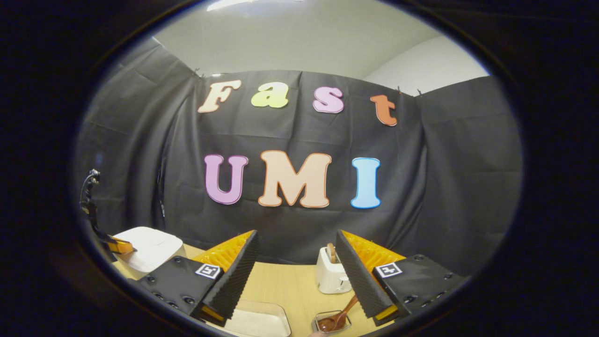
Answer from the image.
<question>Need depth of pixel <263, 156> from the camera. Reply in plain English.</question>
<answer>The picture puts pixel <263, 156> at a depth of 79.5 cm.</answer>
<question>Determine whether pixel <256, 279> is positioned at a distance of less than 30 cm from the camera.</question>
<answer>No</answer>
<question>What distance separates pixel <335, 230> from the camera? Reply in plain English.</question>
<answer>Looking through the camera, pixel <335, 230> is about 75.7 cm away.</answer>
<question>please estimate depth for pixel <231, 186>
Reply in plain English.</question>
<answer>The distance from the camera to pixel <231, 186> is 76.7 cm.</answer>
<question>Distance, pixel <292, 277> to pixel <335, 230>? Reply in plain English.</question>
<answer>The real-world distance between pixel <292, 277> and pixel <335, 230> is approximately 37.8 cm.</answer>
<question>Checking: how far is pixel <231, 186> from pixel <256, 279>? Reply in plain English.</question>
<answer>The direct distance between pixel <231, 186> and pixel <256, 279> works out to 55.9 cm.</answer>
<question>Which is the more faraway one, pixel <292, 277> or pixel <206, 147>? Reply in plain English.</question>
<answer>Comparing how far pixel <292, 277> and pixel <206, 147> are from the camera, the farther is pixel <206, 147>.</answer>
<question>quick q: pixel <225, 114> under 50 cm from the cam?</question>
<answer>No</answer>
